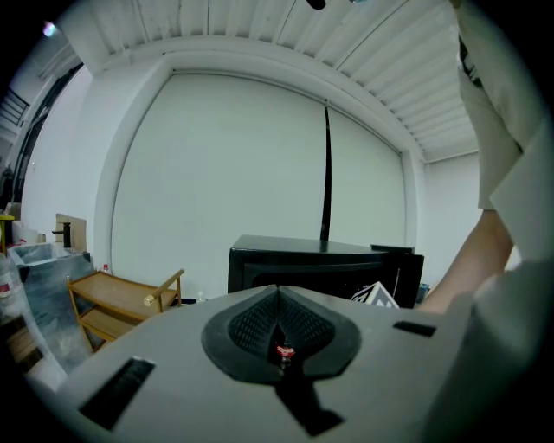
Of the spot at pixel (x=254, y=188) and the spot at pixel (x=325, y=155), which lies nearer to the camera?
spot at pixel (x=254, y=188)
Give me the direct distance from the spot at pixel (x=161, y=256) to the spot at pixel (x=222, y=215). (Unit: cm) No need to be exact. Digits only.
55
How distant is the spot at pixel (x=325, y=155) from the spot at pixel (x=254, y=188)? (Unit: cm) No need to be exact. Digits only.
81
